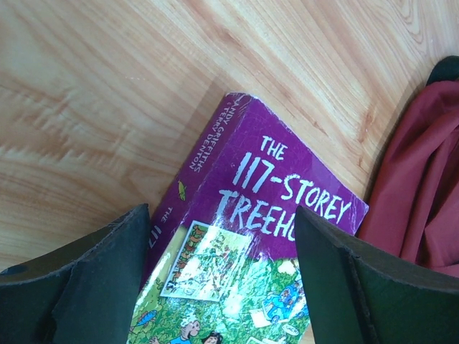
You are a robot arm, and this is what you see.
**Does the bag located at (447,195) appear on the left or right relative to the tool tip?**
From what I can see, right.

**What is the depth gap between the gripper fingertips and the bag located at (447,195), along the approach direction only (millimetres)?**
Something like 90 millimetres.

